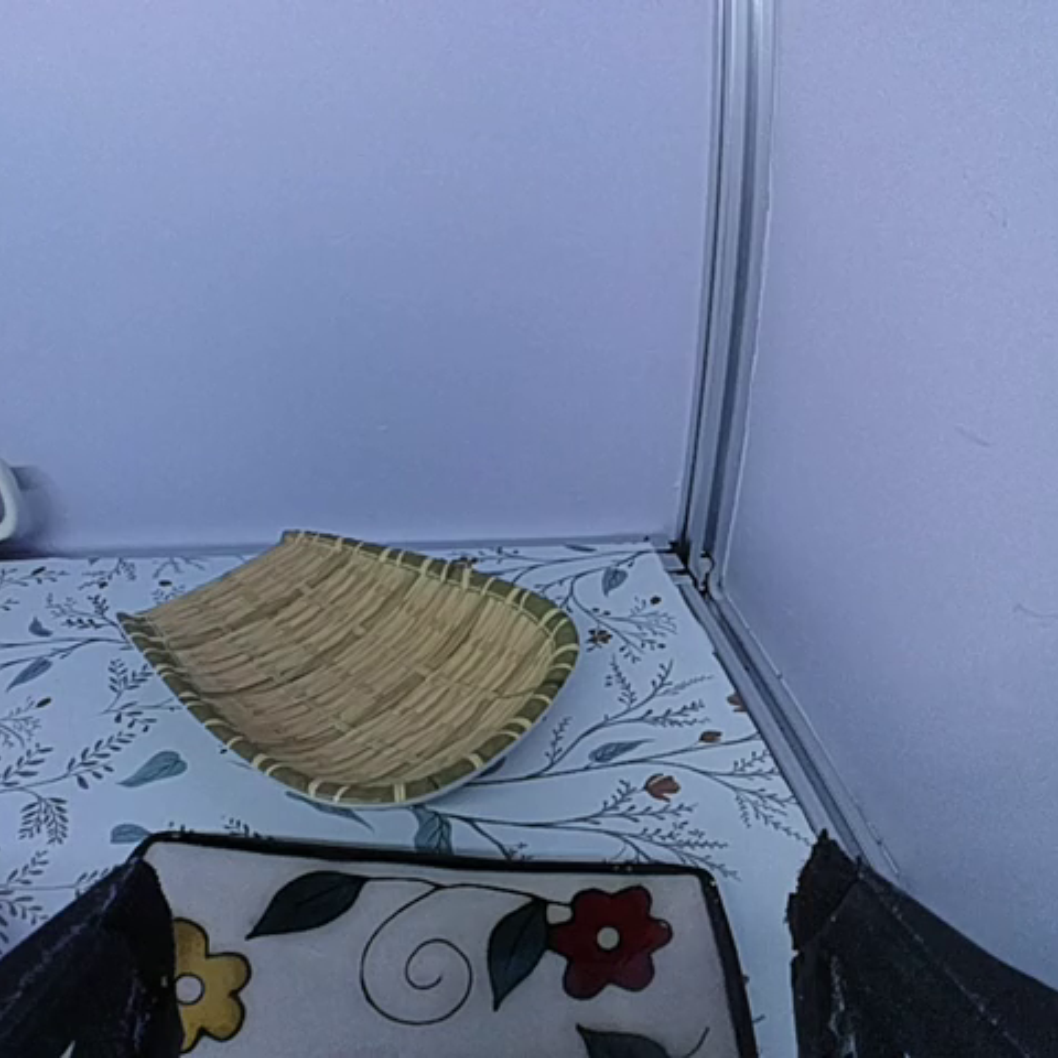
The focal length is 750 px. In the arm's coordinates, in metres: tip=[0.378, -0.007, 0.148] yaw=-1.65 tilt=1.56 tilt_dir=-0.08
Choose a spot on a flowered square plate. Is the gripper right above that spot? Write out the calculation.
Flowered square plate: pixel (426, 948)
Going straight down, the gripper lands: below the image
Offset right in the image ≈ -0.017 m
Offset up in the image ≈ 0.076 m
Image right, in the arm's axes = (cos(yaw), sin(yaw)) = (cos(-1.65), sin(-1.65)) = (-0.079, -0.997)
Image up, in the arm's axes = (-sin(yaw), cos(yaw)) = (0.997, -0.079)
Move = offset right × image right + offset up × image up = -0.017 × (-0.079, -0.997) + 0.076 × (0.997, -0.079) = (0.077, 0.011) m
Goal = tip + move = (0.378, -0.007) + (0.077, 0.011) = (0.455, 0.004) m
Length of the move = √(0.077² + 0.011²) = 0.078 m
Lined up (within 0.02 m)? 0.078 ≥ 0.02, so no
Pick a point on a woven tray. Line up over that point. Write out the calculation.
Woven tray: pixel (355, 657)
Going straight down, the gripper lands: below the image
Offset right in the image ≈ -0.060 m
Offset up in the image ≈ 0.243 m
Image right, in the arm's axes = (cos(yaw), sin(yaw)) = (cos(-1.65), sin(-1.65)) = (-0.079, -0.997)
Image up, in the arm's axes = (-sin(yaw), cos(yaw)) = (0.997, -0.079)
Move = offset right × image right + offset up × image up = -0.060 × (-0.079, -0.997) + 0.243 × (0.997, -0.079) = (0.247, 0.041) m
Goal = tip + move = (0.378, -0.007) + (0.247, 0.041) = (0.625, 0.034) m
Length of the move = √(0.247² + 0.041²) = 0.250 m
Lined up already (within 0.02 m)? 0.250 ≥ 0.02, so no
